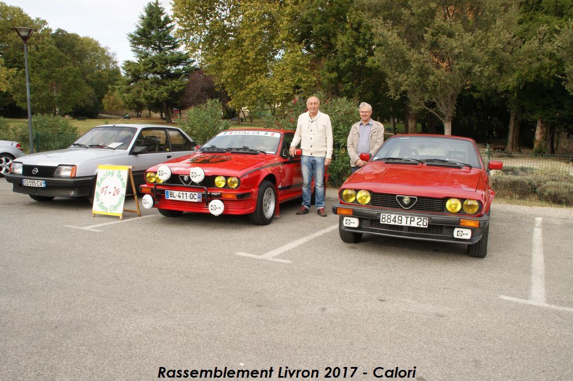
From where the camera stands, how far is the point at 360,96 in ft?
114

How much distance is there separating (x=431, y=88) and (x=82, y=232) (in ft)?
71.2

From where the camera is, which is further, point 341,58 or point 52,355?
point 341,58

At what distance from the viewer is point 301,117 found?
25.7ft

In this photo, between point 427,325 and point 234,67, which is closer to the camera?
point 427,325

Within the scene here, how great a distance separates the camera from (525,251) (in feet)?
19.6

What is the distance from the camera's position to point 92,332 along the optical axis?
3.33 meters

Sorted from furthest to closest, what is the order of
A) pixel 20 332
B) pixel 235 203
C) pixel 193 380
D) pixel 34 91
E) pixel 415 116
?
pixel 34 91 > pixel 415 116 > pixel 235 203 > pixel 20 332 > pixel 193 380

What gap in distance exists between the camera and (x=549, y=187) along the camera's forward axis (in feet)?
33.5

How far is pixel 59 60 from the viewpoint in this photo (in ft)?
192

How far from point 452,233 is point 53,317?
4.01 meters

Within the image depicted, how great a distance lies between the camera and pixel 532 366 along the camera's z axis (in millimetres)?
2971

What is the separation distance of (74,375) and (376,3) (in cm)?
2623

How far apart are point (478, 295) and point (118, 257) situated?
383cm

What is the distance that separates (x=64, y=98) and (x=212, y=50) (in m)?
33.0

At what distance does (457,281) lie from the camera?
464cm

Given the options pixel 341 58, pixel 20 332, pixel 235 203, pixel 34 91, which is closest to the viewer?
pixel 20 332

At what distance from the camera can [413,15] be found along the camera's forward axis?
2478 cm

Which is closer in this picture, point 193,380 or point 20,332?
point 193,380

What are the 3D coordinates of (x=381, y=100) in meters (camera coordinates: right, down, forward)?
(7.88, -7.48, 38.25)

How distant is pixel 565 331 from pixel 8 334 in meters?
4.12

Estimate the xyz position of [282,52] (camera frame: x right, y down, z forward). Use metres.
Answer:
(-0.30, -9.73, 32.56)

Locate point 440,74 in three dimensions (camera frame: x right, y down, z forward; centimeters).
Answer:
(785, -593, 2345)
